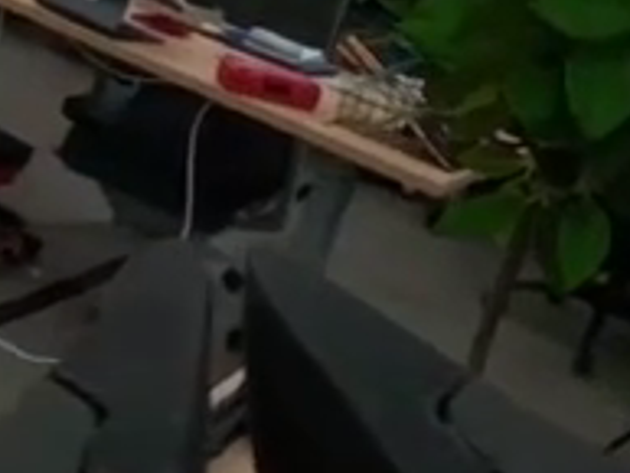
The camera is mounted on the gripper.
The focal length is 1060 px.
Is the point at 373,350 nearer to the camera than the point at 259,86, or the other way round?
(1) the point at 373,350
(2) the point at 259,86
(1)
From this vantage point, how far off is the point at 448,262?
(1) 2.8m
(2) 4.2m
(2)
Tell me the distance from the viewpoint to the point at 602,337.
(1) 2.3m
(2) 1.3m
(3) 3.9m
(3)
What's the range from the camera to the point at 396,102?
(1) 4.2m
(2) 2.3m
(2)
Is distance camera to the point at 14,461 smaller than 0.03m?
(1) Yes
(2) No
(2)
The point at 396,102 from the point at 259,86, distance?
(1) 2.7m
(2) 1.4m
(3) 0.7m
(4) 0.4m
(4)
